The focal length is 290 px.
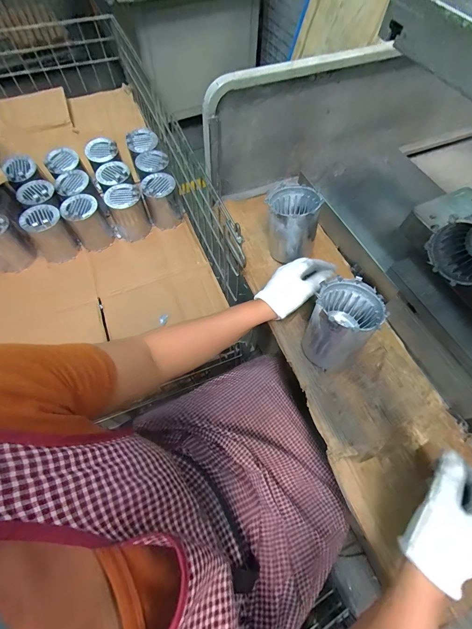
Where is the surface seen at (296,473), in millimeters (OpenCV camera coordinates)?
(119, 309, 558)

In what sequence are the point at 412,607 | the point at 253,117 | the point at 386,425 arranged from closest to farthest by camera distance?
the point at 412,607
the point at 386,425
the point at 253,117

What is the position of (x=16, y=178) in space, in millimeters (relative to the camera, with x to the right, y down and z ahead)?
(-565, -349, 736)

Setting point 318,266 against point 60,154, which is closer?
point 318,266

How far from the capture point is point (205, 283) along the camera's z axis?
731mm

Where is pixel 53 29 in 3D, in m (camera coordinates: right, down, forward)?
(-0.660, -1.032, 1.037)

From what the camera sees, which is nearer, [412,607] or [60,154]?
[412,607]

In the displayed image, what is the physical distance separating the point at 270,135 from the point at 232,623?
2.381 ft

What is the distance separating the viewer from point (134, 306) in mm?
699

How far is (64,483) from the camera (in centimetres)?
21.3

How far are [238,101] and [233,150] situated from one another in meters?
0.101

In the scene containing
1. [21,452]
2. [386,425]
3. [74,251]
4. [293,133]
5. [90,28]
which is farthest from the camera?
[90,28]

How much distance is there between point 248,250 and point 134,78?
0.903 meters

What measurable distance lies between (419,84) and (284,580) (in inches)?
38.79

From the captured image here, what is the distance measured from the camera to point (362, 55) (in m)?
0.516

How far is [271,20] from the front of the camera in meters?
1.529

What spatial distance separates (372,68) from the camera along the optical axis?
548mm

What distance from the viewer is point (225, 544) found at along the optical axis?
0.385m

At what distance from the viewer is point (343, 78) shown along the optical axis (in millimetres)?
538

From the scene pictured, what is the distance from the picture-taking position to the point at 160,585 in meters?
0.233

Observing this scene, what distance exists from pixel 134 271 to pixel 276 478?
56.9 centimetres

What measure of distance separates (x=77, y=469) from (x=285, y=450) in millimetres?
446
